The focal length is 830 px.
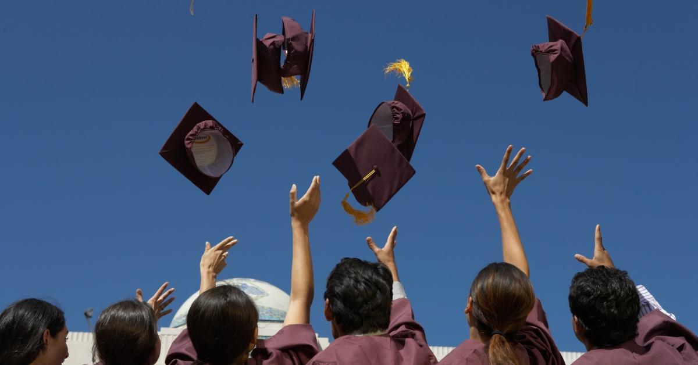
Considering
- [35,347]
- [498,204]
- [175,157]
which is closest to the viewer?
[35,347]

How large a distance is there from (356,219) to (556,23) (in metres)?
2.80

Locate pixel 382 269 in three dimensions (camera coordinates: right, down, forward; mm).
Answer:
(147, 383, 3637)

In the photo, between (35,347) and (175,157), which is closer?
(35,347)

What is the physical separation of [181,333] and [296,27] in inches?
158

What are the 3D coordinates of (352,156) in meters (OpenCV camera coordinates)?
(0.02, -0.19, 5.97)

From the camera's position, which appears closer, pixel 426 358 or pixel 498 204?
pixel 426 358

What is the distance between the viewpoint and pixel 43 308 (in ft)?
11.7

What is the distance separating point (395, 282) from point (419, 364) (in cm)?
91

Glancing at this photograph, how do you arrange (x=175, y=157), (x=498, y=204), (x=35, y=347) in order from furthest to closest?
(x=175, y=157) → (x=498, y=204) → (x=35, y=347)

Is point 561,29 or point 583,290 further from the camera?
point 561,29

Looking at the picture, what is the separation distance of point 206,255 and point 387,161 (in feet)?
5.76

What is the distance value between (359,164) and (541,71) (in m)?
2.10

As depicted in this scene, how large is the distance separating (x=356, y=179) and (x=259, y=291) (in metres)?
22.2

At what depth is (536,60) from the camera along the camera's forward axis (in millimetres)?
7109

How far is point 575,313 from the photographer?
12.0 ft

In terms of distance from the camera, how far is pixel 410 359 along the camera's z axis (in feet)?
11.6

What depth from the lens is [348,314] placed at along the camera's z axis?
11.7 ft

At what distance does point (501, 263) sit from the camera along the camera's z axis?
140 inches

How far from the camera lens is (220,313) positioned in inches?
130

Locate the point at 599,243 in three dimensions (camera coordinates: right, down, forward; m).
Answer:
(1.44, 0.35, 4.77)

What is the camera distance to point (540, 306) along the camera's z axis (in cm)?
391

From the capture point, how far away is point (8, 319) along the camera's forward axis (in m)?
3.47
